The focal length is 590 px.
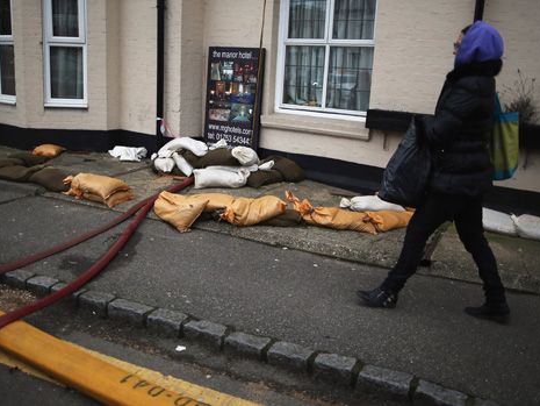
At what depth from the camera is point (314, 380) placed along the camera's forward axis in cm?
379

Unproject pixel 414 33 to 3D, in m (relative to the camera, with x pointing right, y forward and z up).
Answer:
(1.79, 7.39, 2.11)

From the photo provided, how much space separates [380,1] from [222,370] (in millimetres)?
5522

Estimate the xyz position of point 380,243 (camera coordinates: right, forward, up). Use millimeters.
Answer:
(1121, 6050, -414)

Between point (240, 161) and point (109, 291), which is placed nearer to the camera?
point (109, 291)

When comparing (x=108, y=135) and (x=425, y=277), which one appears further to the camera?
(x=108, y=135)

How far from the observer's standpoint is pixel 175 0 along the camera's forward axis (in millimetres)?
8980

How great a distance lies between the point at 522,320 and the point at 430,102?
3.53 metres

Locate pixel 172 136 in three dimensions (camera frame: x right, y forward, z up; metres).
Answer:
(-1.59, 9.53, 1.08)

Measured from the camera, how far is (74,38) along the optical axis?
9766mm

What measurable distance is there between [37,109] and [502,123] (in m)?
7.89

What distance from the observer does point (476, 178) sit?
4239 millimetres

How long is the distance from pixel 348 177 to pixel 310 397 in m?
4.93

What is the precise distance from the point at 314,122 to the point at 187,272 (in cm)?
390

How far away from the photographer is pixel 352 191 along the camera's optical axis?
812cm

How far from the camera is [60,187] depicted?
7479 millimetres

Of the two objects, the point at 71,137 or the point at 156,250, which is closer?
the point at 156,250

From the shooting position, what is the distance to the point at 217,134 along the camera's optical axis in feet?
30.7

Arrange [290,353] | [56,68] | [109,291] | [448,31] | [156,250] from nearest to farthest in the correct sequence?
1. [290,353]
2. [109,291]
3. [156,250]
4. [448,31]
5. [56,68]

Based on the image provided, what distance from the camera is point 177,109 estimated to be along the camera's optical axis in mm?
9369

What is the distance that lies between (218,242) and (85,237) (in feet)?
4.41

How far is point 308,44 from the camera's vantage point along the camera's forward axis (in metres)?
8.61

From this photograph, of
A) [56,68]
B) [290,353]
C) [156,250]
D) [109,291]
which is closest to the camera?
[290,353]
